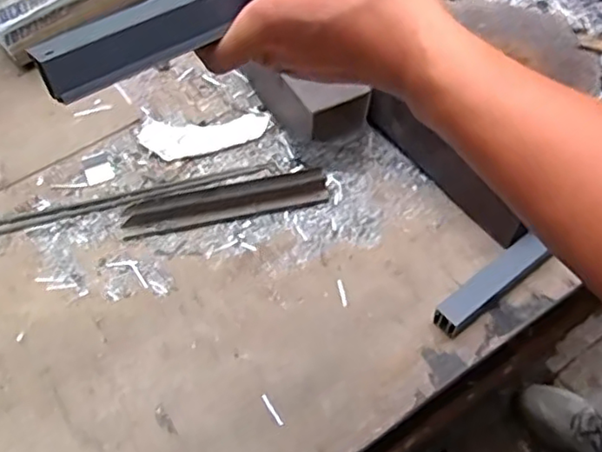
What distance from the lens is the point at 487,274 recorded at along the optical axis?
2.012ft

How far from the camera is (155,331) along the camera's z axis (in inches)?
24.57

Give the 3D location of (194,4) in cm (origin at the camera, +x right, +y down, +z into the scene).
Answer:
(-6.3, -12.9, 36.4)

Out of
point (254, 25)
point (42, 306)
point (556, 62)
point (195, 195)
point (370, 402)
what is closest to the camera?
point (254, 25)

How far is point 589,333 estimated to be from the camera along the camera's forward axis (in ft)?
4.34

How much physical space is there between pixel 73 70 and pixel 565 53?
0.71m

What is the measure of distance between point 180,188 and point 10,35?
298 millimetres

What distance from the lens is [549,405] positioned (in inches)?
48.03

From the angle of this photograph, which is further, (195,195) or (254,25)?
(195,195)

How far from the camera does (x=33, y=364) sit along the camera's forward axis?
1.973 ft

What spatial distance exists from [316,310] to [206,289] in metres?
0.12

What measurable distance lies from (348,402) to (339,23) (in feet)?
1.18

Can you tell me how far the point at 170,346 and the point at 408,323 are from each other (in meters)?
0.24

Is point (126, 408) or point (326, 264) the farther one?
point (326, 264)

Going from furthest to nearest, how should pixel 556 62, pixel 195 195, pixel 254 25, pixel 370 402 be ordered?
pixel 556 62
pixel 195 195
pixel 370 402
pixel 254 25

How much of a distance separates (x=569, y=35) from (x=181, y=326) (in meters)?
0.65

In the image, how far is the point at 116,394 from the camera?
58.4 centimetres

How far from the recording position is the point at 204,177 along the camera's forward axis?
73.7cm

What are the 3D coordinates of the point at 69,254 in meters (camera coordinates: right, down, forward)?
(-0.252, 0.031, 0.675)

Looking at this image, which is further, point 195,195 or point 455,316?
point 195,195

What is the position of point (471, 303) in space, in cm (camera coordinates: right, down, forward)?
(16.0, 7.3, 59.3)

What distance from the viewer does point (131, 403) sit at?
579 millimetres

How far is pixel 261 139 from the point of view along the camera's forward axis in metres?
0.77
